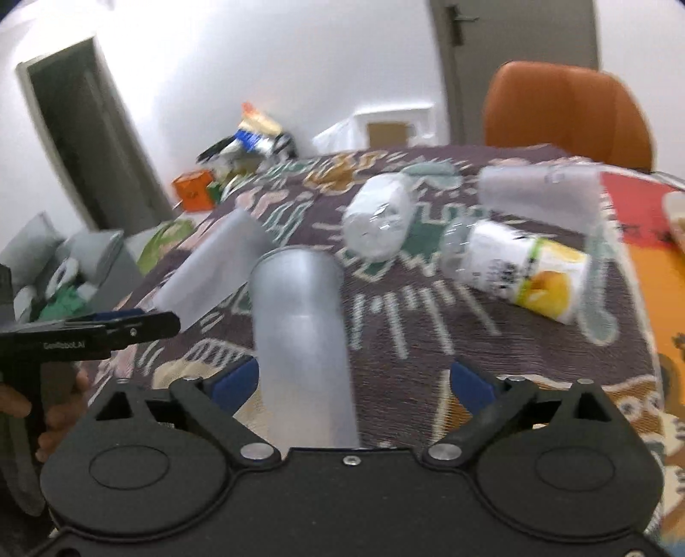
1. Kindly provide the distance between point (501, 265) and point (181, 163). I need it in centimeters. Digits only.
281.7
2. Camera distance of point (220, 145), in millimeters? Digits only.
1930
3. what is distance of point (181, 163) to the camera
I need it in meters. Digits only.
2.331
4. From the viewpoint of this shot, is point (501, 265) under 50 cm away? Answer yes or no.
yes
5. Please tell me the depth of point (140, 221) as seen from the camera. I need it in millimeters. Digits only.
2629
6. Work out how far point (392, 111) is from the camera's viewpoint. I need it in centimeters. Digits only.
155.8
